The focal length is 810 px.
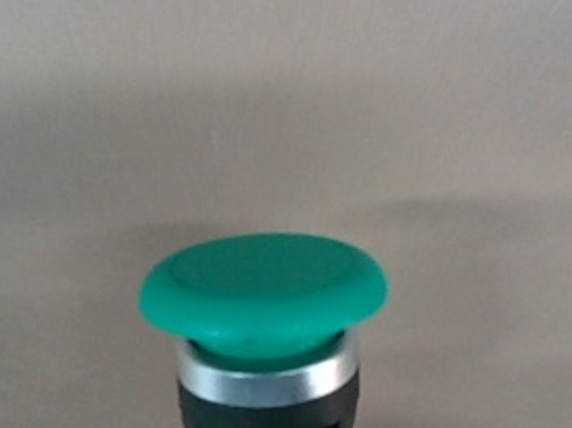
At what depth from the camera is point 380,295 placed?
0.424 feet

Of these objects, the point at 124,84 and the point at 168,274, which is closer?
the point at 168,274

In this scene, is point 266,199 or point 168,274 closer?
point 168,274

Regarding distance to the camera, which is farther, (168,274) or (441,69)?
(441,69)

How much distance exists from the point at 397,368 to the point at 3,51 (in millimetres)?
116

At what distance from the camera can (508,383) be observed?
19.5cm

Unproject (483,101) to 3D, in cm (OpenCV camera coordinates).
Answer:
(4.3, -2.5, 17.7)

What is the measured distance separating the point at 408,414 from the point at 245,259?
0.273ft

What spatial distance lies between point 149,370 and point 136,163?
0.05 metres

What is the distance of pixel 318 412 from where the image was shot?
0.12 m

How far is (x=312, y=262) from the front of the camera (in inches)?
5.35

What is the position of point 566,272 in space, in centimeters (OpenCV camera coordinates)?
(6.6, 1.4, 18.6)

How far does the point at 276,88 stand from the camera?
179mm

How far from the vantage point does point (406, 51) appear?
17.5 cm

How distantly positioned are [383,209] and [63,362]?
8.7 cm

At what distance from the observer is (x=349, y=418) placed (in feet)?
0.43

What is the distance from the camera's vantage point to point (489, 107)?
17.7 centimetres
